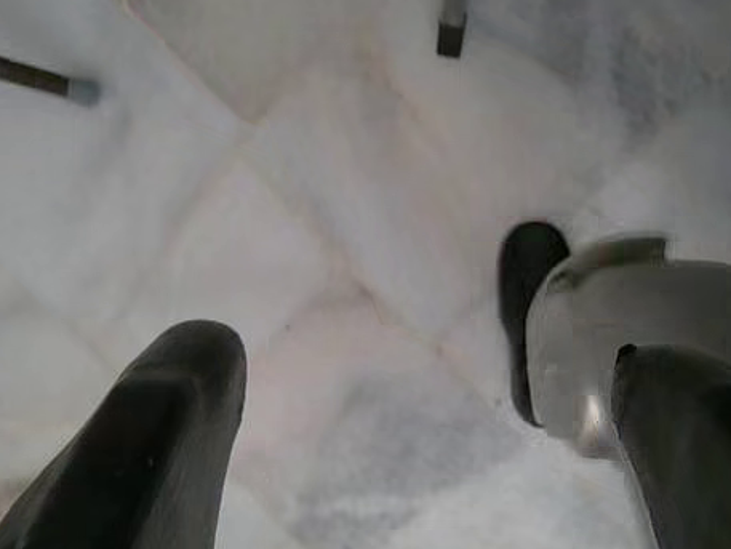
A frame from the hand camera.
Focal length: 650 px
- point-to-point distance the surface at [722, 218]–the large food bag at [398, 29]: Large food bag not found
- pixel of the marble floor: [335, 229]
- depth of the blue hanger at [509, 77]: Not in this picture
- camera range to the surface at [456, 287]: 63 centimeters
